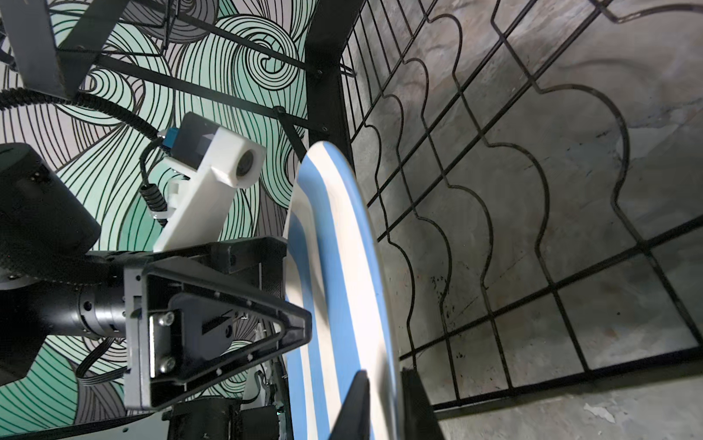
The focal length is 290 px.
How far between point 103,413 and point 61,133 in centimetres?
53.7

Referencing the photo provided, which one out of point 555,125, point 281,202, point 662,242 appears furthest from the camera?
point 281,202

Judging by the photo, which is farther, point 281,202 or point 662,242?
point 281,202

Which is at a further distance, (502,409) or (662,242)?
(502,409)

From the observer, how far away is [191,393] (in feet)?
0.510

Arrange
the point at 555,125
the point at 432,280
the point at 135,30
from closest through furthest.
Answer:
the point at 555,125
the point at 432,280
the point at 135,30

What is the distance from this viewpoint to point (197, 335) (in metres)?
0.163

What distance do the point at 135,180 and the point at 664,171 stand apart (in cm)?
68.7

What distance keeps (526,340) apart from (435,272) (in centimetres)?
7.3

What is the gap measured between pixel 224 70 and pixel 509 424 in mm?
640

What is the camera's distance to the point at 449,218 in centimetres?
19.4

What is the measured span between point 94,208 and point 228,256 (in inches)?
19.44

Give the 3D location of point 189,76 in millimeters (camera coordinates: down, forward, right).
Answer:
(-240, 553, -287)

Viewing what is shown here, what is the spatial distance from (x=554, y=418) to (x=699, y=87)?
141 millimetres

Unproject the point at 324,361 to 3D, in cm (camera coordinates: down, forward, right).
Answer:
(6.9, 15.6, -1.3)

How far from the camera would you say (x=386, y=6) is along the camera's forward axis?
1.054ft

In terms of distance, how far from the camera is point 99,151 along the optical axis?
0.535m

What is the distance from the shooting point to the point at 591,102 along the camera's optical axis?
0.400 feet

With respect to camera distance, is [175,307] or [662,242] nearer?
[662,242]

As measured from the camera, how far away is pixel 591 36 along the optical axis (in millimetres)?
125

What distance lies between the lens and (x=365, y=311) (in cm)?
11.0

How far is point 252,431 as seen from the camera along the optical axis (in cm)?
41.7

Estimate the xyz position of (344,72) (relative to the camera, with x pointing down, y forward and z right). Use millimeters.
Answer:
(-184, 393, -7)
